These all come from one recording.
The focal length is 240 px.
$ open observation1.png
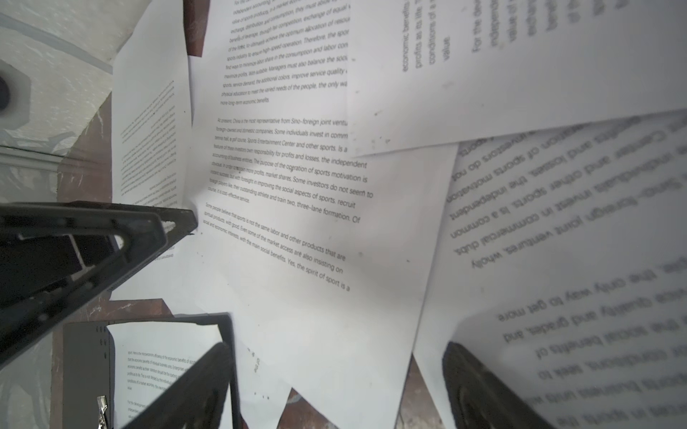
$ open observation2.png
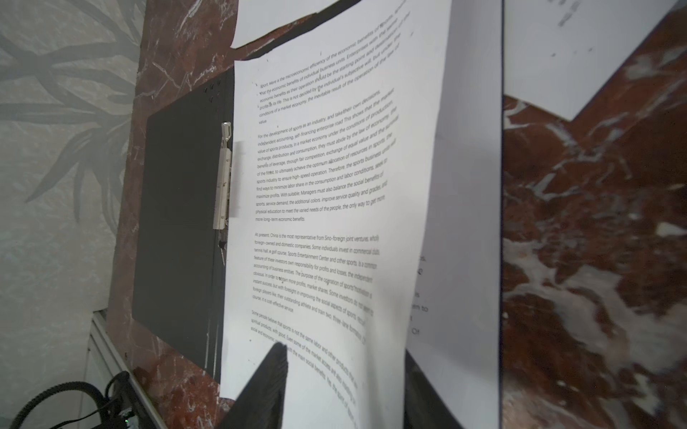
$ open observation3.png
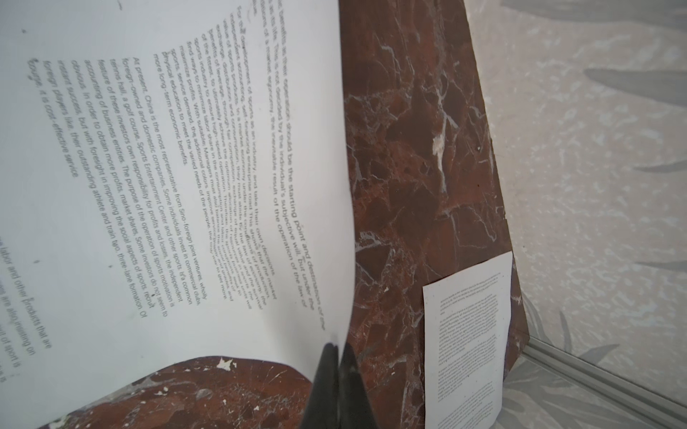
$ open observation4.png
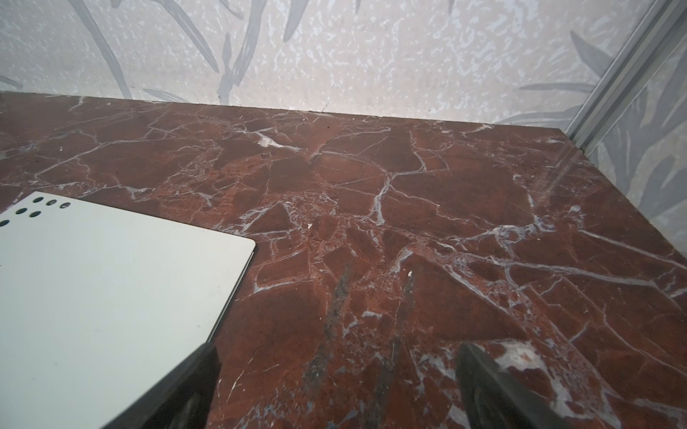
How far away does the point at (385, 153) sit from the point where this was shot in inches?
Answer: 12.8
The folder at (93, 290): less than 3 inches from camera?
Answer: Nope
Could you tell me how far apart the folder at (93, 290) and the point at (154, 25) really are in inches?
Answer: 16.2
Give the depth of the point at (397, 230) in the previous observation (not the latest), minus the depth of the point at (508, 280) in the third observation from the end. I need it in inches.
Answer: 5.9
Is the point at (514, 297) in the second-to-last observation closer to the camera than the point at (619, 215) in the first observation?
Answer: Nope
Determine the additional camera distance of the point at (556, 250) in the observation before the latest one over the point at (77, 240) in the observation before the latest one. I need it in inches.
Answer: 9.5
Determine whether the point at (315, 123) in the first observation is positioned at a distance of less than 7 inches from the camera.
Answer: Yep
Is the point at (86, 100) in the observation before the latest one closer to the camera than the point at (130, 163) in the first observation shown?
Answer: Yep
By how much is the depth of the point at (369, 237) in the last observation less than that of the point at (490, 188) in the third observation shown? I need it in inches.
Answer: 4.5
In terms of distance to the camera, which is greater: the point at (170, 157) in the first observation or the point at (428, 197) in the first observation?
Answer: point at (170, 157) in the first observation
